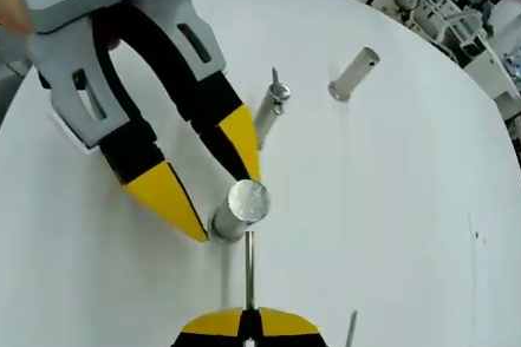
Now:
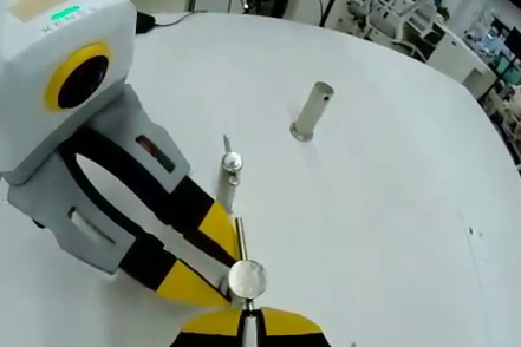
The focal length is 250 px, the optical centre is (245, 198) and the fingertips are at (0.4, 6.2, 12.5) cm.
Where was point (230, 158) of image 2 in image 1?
[279, 87]
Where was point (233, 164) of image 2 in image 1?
[281, 93]
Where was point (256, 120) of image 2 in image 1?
[298, 70]
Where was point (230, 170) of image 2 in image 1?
[277, 98]
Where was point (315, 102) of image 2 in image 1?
[359, 65]
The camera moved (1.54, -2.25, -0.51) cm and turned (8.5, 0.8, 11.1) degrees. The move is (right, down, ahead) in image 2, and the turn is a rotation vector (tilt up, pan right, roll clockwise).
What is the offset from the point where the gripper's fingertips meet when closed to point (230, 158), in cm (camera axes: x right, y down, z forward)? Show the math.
In image 1: (279, 87)
Lens distortion: too large to triangulate
Estimated depth: about 14.9 cm
Right of the camera = (x - centre x) * depth / focal length = (230 - 245) * 14.9 / 250 = -0.9 cm
Down from the camera = (y - centre y) * depth / focal length = (158 - 198) * 14.9 / 250 = -2.4 cm
Offset = (right, down, depth) - fingertips = (-0.9, -2.4, 14.9) - (0.4, 6.2, 12.5) = (-1.3, -8.6, 2.4) cm
Between the fingers? no
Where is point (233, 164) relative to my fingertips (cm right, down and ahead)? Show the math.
In image 1: (281, 93)
Lens distortion: too large to triangulate
Estimated depth: about 14.7 cm
Right of the camera = (x - centre x) * depth / focal length = (233 - 245) * 14.7 / 250 = -0.7 cm
Down from the camera = (y - centre y) * depth / focal length = (164 - 198) * 14.7 / 250 = -2.0 cm
Offset = (right, down, depth) - fingertips = (-0.7, -2.0, 14.7) - (0.4, 6.2, 12.5) = (-1.1, -8.2, 2.2) cm
Between the fingers? no
